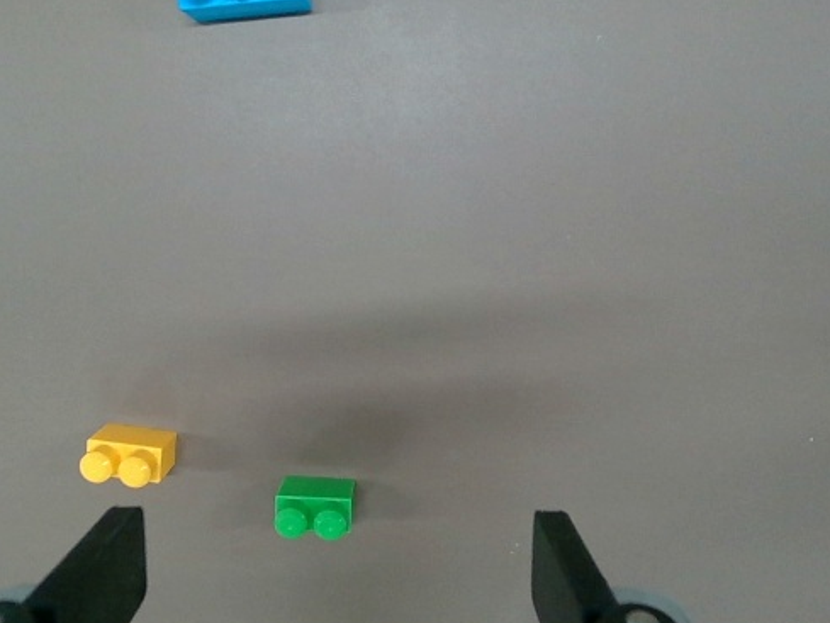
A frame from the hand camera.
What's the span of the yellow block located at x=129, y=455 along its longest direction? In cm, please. About 7.3 cm.
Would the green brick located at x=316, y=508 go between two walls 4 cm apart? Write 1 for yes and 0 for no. 0
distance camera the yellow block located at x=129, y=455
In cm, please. About 53.2 cm.
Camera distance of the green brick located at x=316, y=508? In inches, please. About 21.1 in.
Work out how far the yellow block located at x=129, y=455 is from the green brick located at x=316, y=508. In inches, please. About 6.2 in.
